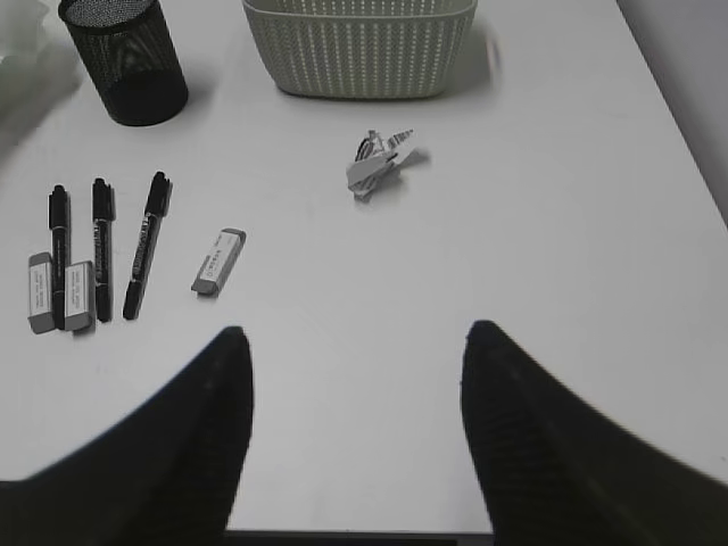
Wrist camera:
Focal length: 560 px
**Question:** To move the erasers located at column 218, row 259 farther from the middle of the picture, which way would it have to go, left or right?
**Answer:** left

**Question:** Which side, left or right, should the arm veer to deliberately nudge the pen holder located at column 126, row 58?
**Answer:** left

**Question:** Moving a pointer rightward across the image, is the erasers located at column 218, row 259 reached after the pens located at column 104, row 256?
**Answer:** yes

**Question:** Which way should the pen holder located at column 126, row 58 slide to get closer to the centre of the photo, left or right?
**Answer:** right

